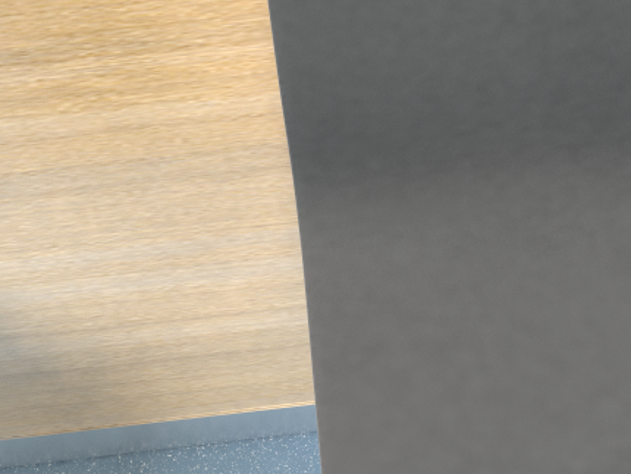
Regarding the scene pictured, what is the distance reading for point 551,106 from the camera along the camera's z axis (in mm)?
1368

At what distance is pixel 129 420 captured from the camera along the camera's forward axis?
1737mm

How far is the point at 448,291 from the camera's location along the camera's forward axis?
1.43 m

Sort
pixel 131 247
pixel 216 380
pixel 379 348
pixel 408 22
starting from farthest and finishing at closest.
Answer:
pixel 216 380 > pixel 131 247 > pixel 379 348 > pixel 408 22

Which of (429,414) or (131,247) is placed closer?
(429,414)

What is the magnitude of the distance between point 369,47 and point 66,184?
399 millimetres

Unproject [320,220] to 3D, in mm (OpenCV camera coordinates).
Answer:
(6, -18, 1467)

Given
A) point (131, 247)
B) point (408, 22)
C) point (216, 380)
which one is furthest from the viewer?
point (216, 380)

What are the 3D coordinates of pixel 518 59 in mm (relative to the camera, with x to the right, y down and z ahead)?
(207, -181, 1313)

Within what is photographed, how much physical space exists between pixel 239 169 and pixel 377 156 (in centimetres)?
16

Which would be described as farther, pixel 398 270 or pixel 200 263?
pixel 200 263

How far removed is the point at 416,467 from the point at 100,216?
473mm

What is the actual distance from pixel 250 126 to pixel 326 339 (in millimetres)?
248

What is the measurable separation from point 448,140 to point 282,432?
1.80 feet

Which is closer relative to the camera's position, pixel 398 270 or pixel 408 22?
pixel 408 22

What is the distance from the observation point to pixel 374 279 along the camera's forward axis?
1.45 metres

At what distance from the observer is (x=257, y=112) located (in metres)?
1.42

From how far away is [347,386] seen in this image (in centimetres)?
137

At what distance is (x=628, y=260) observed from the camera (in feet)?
4.71

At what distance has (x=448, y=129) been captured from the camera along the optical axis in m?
1.39

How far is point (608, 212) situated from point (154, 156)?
0.51m

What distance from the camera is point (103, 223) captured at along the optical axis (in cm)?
151

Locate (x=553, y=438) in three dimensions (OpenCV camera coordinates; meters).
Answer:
(0.24, 0.20, 1.32)
